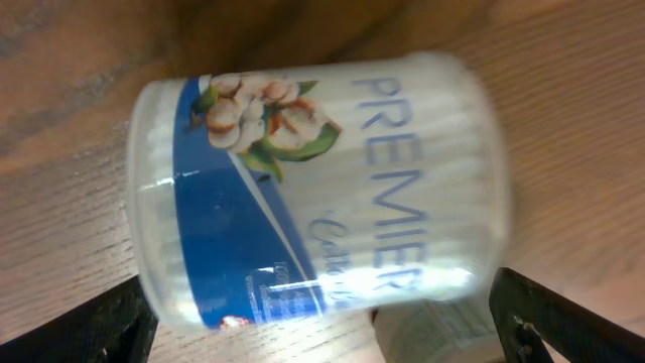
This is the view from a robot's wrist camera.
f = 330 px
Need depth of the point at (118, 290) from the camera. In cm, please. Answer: 8 cm, roughly.
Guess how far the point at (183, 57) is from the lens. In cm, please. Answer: Depth: 12 cm.
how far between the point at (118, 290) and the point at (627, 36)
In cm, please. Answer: Best guess: 23 cm.
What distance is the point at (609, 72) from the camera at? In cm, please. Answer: 16 cm.
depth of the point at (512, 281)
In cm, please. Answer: It's 9 cm away.
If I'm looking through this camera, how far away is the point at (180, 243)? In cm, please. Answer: Depth: 7 cm.
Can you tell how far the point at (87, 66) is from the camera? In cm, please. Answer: It's about 12 cm away.
